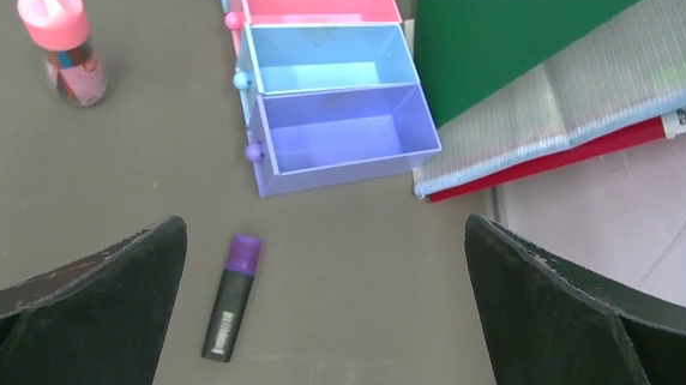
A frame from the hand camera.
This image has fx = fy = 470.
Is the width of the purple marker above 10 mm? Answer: Yes
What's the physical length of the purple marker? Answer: 104 mm
